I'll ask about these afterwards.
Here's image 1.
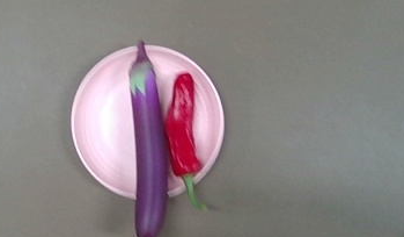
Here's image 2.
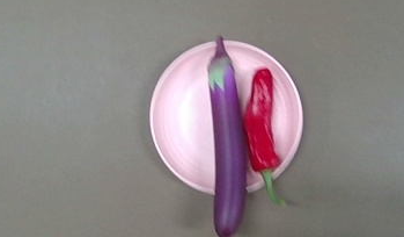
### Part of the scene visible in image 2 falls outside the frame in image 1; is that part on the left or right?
Left

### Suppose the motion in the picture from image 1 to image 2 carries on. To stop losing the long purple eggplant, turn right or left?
Right

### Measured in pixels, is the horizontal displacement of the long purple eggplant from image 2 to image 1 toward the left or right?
Left

